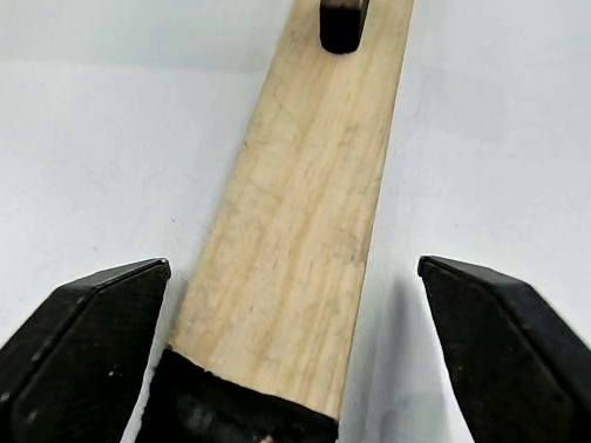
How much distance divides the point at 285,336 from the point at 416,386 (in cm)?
4.2

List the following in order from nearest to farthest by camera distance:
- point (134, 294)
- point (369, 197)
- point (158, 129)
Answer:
1. point (134, 294)
2. point (369, 197)
3. point (158, 129)

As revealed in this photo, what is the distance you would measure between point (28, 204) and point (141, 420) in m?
0.08

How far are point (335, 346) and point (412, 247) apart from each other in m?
0.04

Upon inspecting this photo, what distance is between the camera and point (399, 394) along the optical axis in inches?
3.64

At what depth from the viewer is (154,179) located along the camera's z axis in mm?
122

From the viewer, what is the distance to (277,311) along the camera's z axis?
0.08 m

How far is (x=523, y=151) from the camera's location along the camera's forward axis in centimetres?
12.4

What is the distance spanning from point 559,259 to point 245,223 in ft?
0.32

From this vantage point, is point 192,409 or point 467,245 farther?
point 467,245

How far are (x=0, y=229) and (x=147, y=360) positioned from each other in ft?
0.24

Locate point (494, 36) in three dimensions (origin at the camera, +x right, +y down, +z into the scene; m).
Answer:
(0.078, -0.072, 0.144)

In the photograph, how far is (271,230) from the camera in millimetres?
93

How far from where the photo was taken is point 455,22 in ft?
0.48

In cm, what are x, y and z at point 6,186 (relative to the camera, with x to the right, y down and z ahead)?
(-9.8, -1.2, 12.2)

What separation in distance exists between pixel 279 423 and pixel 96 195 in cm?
9.4

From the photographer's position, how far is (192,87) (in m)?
0.14

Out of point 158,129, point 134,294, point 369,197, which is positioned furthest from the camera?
point 158,129

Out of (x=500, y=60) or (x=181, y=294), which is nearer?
(x=181, y=294)

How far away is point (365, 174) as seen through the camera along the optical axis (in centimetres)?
10.4

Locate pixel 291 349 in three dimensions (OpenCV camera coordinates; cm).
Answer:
(-0.1, 2.9, 7.8)

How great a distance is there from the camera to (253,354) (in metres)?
0.08

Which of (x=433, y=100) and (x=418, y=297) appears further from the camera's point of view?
(x=433, y=100)
